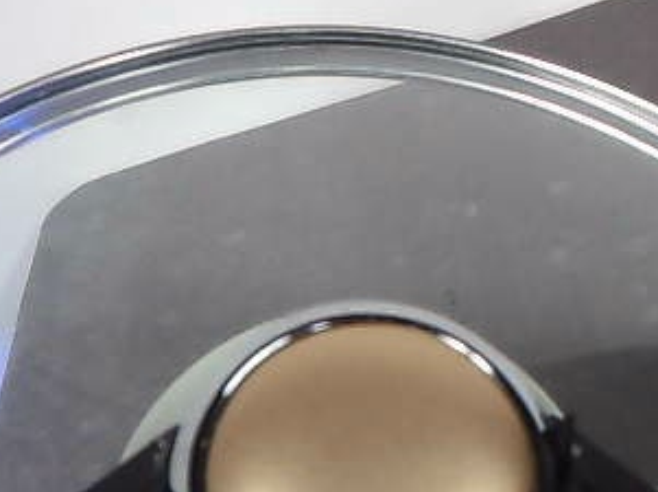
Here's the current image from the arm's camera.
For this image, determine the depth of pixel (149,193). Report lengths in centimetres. It's roughly 88.0 cm from the lens.
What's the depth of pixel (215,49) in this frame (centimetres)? Approximately 18.5 cm.
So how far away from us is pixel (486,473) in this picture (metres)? It's roughly 0.104 m from the lens.
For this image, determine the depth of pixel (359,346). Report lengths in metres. Roughly 0.112 m from the viewpoint.
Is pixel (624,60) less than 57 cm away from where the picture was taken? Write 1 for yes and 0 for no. 0
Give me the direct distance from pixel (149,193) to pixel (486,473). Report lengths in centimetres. It's about 79.8 cm.
